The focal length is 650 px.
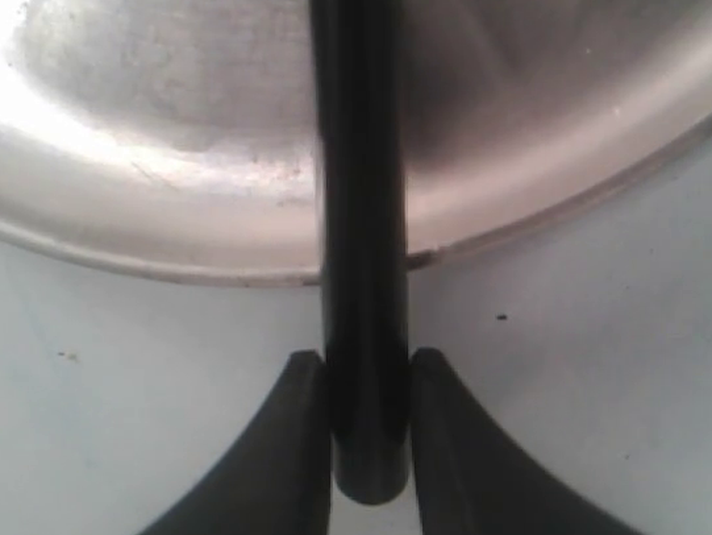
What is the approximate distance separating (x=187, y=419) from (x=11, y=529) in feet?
0.192

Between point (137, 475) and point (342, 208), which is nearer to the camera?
point (342, 208)

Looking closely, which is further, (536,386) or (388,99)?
(536,386)

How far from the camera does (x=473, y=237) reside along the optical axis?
12.9 centimetres

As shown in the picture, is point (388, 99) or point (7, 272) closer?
point (388, 99)

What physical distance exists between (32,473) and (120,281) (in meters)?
0.058

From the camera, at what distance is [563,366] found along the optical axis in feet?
0.467

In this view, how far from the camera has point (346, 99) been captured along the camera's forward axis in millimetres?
104

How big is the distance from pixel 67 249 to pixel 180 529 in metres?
0.087

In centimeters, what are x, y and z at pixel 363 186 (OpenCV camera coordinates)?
(0.1, -1.3, 10.7)

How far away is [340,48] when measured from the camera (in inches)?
4.01

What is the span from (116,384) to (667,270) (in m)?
0.128

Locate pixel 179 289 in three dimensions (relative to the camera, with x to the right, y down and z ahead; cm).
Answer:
(-4.1, 0.5, 15.0)

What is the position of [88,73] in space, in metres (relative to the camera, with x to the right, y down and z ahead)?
(-0.053, -0.039, 0.129)

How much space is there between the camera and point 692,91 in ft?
0.396

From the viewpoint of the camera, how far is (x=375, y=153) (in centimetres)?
10.6

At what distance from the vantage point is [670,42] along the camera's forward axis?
0.120 m

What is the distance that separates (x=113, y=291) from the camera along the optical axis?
6.02 inches

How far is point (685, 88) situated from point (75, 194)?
0.121 m

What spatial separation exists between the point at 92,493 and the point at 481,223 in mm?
119

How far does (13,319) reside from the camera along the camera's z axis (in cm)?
15.7
